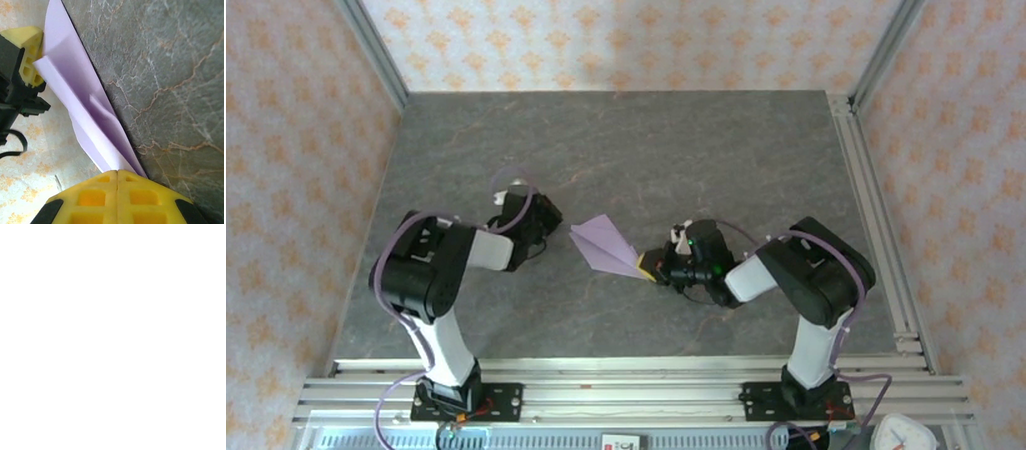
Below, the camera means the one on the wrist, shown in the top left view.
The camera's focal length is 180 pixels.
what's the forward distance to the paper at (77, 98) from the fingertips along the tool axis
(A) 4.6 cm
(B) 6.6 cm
A

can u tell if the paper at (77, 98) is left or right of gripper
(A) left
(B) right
A

